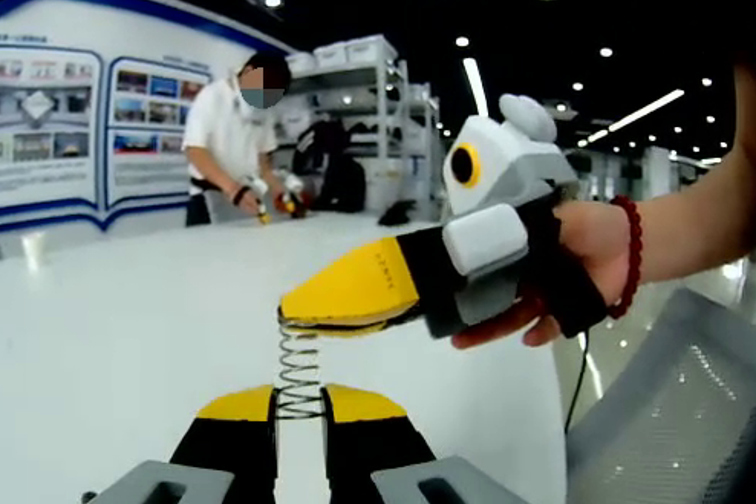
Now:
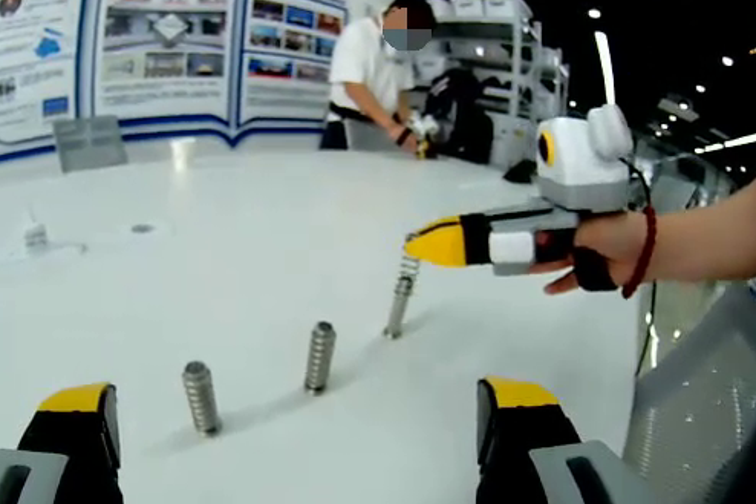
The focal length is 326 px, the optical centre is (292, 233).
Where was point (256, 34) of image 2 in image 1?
[120, 109]
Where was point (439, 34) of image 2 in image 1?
[304, 89]
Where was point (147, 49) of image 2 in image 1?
[15, 130]
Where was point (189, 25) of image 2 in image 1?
[55, 102]
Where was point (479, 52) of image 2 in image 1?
[347, 101]
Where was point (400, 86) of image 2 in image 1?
[261, 148]
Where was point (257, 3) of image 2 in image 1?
[122, 75]
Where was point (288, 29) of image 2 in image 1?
[152, 101]
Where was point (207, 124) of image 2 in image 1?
[76, 209]
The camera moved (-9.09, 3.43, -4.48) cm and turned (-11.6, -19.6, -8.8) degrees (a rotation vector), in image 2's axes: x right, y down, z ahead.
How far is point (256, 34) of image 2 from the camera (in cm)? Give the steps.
In image 1: (120, 109)
Lens distortion: too large to triangulate
Estimated depth: about 203.9 cm
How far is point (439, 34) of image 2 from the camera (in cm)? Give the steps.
In image 1: (304, 89)
Lens distortion: too large to triangulate
Estimated depth: about 223.9 cm
